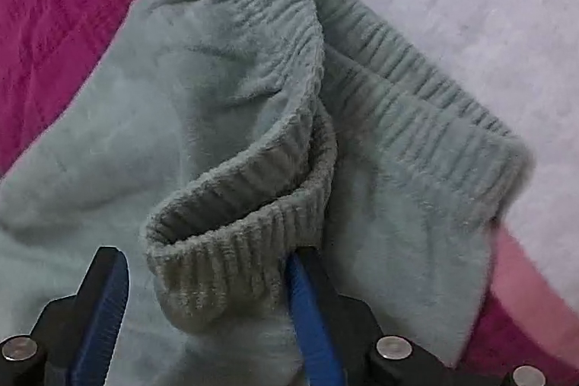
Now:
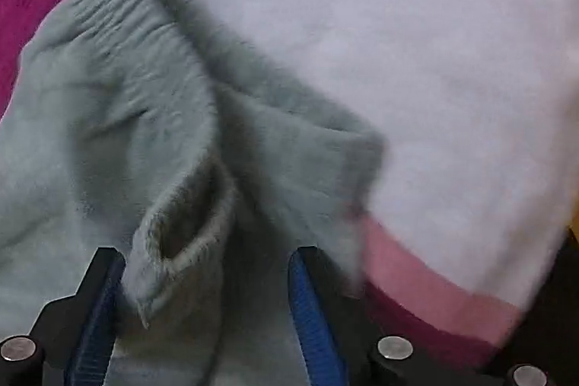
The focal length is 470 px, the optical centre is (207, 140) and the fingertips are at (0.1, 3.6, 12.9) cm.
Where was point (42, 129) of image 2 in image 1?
[143, 91]
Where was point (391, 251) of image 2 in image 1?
[520, 269]
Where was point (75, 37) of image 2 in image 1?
out of view
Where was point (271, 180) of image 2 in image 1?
[408, 175]
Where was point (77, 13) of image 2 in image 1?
out of view
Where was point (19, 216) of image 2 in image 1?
[104, 181]
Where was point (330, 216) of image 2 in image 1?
[471, 224]
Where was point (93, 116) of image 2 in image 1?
[222, 87]
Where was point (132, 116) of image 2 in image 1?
[262, 94]
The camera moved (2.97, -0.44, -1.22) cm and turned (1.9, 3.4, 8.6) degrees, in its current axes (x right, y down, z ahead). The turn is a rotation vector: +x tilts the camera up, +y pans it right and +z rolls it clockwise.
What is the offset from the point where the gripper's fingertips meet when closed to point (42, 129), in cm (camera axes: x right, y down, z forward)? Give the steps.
Match in image 1: (143, 91)
Lens distortion: too large to triangulate
Depth: about 16.0 cm
Right of the camera: about -5.9 cm
Down from the camera: about -0.4 cm
From the fingertips = (right, down, depth) - fingertips = (-5.9, -0.4, 16.0) - (0.1, 3.6, 12.9) = (-6.0, -4.0, 3.1) cm
Between the fingers? no
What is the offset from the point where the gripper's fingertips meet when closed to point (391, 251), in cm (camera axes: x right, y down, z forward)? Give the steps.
Match in image 1: (520, 269)
Lens distortion: too large to triangulate
Depth: about 11.1 cm
Right of the camera: about 4.7 cm
Down from the camera: about 2.8 cm
From the fingertips = (right, down, depth) - fingertips = (4.7, 2.8, 11.1) - (0.1, 3.6, 12.9) = (4.6, -0.8, -1.8) cm
Between the fingers? maybe
